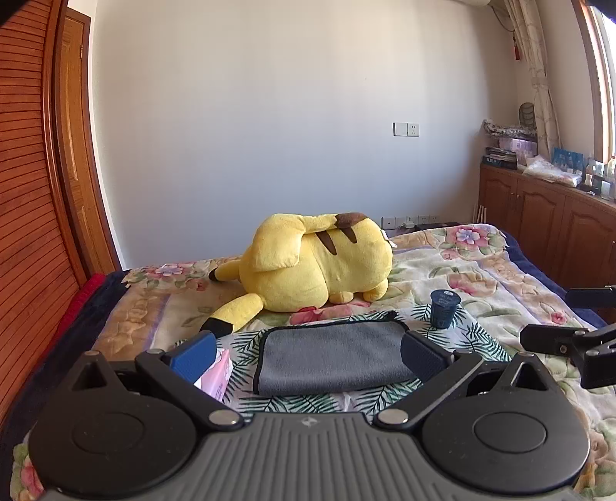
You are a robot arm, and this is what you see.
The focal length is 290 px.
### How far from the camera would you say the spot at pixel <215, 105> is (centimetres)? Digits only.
137.1

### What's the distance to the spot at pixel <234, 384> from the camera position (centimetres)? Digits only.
47.6

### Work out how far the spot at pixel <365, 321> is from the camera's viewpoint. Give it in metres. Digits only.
0.606

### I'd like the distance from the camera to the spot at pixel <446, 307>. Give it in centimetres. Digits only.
54.3

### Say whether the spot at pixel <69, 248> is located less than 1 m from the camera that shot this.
yes

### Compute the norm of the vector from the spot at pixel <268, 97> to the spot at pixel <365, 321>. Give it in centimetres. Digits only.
136.8

